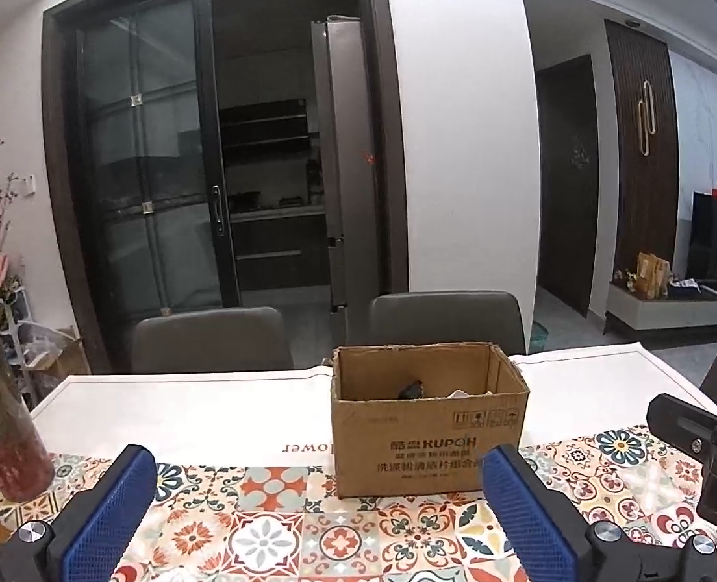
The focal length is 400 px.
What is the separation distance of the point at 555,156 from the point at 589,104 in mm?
767

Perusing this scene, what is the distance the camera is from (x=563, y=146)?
10.021 feet

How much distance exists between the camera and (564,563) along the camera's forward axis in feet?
0.207

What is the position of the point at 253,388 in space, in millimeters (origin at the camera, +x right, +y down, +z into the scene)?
(-203, 189, 740)

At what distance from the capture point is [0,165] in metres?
1.298

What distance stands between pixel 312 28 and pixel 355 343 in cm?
152.5

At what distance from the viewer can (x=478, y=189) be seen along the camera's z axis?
1.532 meters

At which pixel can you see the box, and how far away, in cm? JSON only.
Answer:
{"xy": [427, 419], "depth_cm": 42.4}

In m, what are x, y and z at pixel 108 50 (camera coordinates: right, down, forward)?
(-1.090, -1.156, 1.325)

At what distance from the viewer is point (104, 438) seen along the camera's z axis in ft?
1.858

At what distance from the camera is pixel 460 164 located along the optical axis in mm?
1500

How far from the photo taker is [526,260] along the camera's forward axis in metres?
1.629

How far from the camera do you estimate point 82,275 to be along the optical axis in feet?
5.180

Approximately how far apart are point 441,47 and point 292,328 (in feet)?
7.053

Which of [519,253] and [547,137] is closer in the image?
[519,253]

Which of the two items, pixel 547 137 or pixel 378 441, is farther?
pixel 547 137

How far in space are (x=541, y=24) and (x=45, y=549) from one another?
392.4cm

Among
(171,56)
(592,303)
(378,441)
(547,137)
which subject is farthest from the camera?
(547,137)
